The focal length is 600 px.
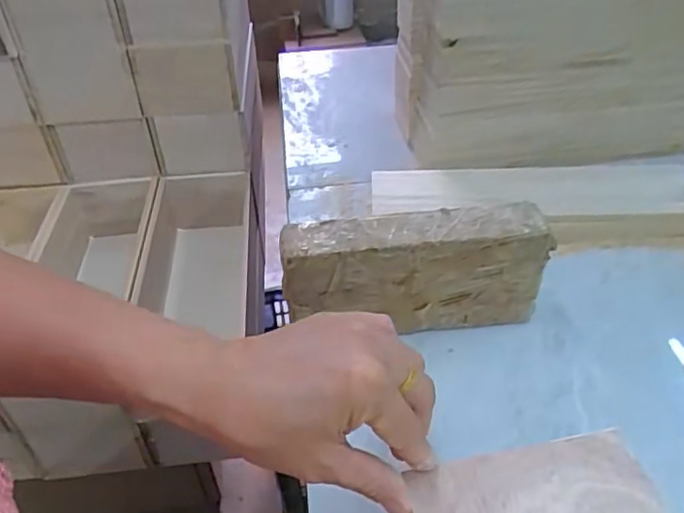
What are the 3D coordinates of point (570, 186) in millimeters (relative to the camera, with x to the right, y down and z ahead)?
(234, -72, 613)

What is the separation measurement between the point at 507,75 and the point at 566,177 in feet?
0.396

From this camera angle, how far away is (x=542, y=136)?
2.224ft

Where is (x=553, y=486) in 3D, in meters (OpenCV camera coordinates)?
(0.110, 0.119, 0.311)

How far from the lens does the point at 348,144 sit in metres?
0.767

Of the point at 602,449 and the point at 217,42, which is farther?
the point at 217,42

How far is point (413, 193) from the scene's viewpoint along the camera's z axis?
2.040 feet

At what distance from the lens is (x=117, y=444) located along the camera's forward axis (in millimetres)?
668

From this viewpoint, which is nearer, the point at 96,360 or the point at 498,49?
the point at 96,360

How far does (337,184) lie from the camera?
70.9cm

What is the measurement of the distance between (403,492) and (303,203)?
43.0 cm

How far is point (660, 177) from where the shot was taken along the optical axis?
0.638 metres

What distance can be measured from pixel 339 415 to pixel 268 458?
4.2 cm

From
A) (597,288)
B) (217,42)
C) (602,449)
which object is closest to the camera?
(602,449)

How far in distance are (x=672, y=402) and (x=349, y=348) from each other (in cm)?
31.1

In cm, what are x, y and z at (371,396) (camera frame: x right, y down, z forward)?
(1.4, 6.4, 27.4)

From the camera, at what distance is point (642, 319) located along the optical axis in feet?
1.695

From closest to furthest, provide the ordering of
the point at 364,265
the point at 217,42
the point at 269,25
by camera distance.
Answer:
the point at 364,265 < the point at 217,42 < the point at 269,25

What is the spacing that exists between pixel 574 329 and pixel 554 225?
118 millimetres

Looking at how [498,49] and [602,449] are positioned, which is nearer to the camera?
[602,449]

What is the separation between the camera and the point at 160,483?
43.95 inches

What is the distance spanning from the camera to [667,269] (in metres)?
0.568

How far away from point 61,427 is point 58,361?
1.374 ft
